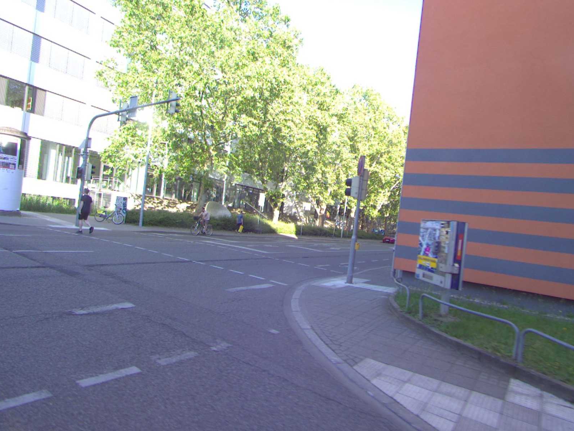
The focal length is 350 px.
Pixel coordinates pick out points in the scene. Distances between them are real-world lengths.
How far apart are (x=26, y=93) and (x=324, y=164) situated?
99.3 feet

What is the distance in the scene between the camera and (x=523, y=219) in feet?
23.2

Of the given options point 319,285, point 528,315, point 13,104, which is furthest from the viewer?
point 13,104

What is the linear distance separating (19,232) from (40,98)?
2098 centimetres

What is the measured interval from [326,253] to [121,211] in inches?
499

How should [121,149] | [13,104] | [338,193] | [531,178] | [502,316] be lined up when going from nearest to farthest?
[502,316], [531,178], [121,149], [13,104], [338,193]

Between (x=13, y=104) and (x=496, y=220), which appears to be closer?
(x=496, y=220)

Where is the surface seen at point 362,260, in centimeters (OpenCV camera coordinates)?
(402, 229, 1847)

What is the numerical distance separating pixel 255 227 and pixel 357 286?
22.6m

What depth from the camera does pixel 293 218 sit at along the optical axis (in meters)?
52.7

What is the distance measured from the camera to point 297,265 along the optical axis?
42.2 ft

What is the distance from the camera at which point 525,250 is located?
23.0 ft

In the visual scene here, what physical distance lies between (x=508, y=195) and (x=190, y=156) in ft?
75.3

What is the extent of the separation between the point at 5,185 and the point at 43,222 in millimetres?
2413

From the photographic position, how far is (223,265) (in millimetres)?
10630

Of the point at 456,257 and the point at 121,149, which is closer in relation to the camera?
the point at 456,257

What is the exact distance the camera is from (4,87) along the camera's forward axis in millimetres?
27126

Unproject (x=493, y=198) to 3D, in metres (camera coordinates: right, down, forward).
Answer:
(4.43, -0.35, 7.38)

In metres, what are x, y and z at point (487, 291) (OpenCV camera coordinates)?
(4.38, 1.60, 7.47)

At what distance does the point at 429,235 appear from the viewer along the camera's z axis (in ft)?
19.3

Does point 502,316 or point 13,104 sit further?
point 13,104

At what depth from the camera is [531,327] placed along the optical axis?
533cm

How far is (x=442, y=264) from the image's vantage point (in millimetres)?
5334
